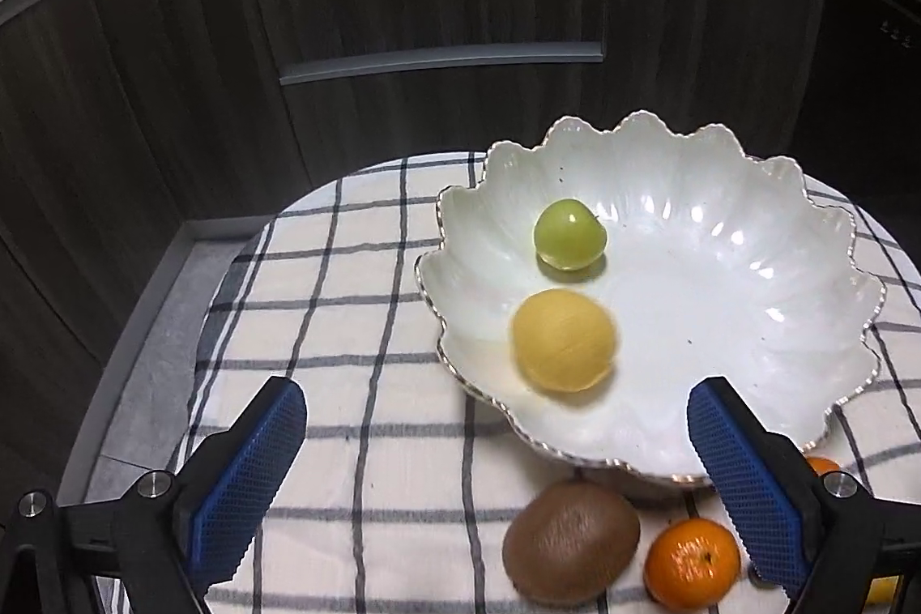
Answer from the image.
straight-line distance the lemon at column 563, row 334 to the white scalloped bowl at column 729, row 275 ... 15.8 cm
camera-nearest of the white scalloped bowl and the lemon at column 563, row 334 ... the lemon
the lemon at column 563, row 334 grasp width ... 5.7 cm
